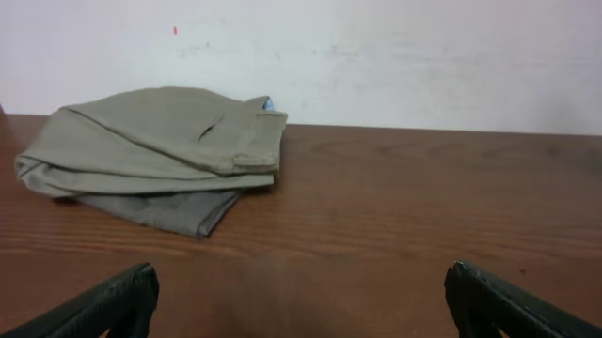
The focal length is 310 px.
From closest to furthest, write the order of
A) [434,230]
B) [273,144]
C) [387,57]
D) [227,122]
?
[434,230] < [273,144] < [227,122] < [387,57]

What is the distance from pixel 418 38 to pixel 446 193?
278 millimetres

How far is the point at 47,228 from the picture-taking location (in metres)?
0.331

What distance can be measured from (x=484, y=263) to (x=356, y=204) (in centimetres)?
15.6

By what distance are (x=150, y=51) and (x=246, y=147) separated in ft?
0.946

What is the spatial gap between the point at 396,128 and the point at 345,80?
14.7 cm

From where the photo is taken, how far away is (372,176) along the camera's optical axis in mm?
458

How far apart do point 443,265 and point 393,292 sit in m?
0.071

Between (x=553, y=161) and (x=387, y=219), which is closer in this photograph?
(x=387, y=219)

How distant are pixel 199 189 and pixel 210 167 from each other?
28mm

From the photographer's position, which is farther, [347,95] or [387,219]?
[347,95]

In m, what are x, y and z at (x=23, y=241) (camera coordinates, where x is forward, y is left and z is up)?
(0.313, 0.290, -0.075)

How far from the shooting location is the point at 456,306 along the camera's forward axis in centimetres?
9.0

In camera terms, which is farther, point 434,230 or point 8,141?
point 8,141

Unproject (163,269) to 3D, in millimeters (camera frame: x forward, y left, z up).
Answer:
(294, 135, -97)

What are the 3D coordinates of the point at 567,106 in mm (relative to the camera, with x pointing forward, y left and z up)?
(601, -526, 126)

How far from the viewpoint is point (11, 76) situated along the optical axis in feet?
1.774

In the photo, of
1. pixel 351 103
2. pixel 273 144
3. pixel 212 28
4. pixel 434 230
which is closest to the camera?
pixel 434 230

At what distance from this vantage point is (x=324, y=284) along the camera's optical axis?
0.955 feet

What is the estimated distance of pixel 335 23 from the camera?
1.661 ft

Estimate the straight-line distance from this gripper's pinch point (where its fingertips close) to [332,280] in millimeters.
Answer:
216

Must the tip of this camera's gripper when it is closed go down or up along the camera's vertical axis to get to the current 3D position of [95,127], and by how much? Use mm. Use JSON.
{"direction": "up", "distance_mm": 84}

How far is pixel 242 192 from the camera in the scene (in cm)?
39.3

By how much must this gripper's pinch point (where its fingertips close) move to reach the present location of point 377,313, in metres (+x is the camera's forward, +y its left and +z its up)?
(0.173, -0.067, -0.093)

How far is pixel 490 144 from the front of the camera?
58.0 cm

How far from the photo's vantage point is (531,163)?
1.716ft

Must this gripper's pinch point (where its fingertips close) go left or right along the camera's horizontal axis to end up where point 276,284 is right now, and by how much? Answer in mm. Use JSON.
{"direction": "left", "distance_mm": 24}
